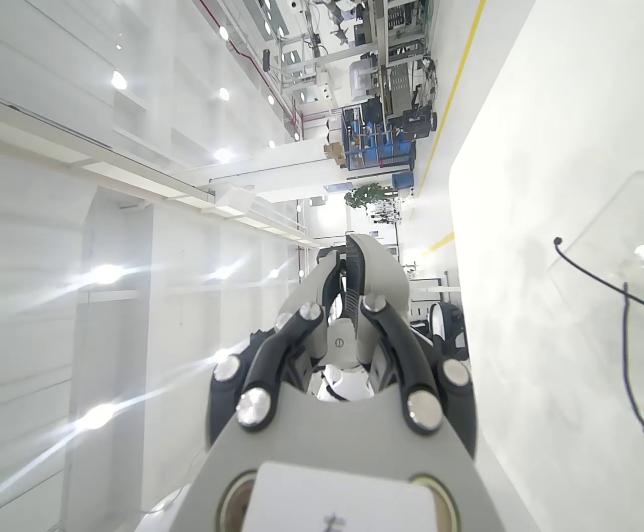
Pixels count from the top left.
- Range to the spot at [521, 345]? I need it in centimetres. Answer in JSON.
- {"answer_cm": 29.3}
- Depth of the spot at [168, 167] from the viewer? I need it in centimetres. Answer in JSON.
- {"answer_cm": 428.9}
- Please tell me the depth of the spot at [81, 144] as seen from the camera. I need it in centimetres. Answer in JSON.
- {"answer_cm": 320.1}
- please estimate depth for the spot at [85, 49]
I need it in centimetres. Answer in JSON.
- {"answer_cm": 309.2}
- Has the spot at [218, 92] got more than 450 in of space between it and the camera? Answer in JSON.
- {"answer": false}
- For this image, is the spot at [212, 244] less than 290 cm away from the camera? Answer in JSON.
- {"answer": false}
